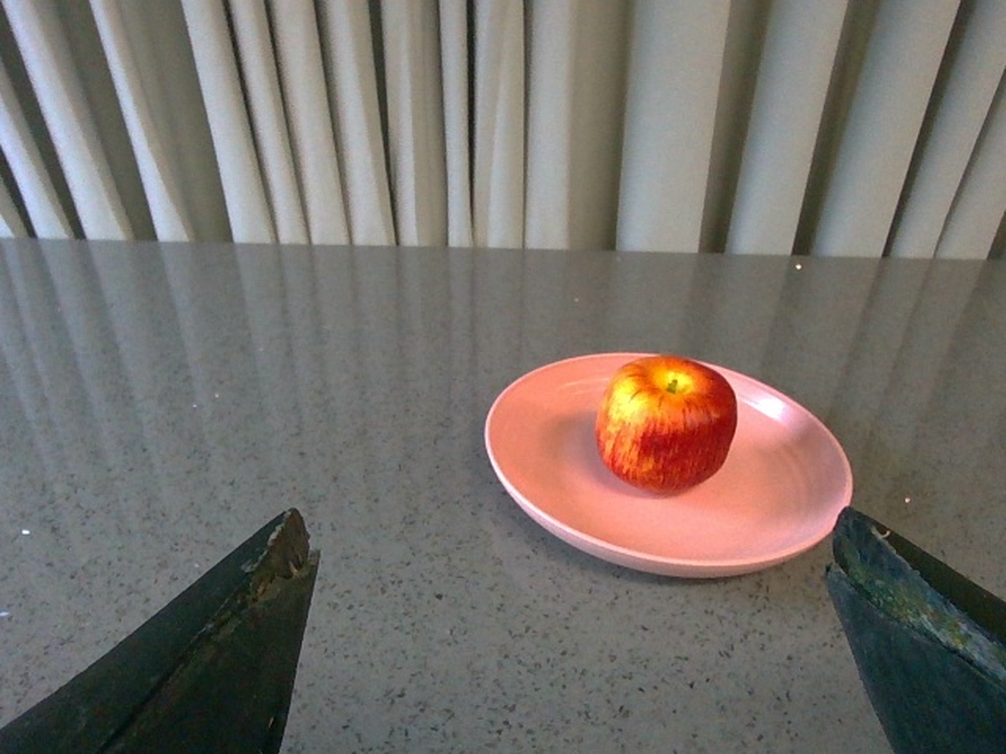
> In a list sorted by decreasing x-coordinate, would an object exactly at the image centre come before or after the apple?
after
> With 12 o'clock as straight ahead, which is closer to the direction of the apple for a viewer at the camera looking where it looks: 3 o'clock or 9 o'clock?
3 o'clock
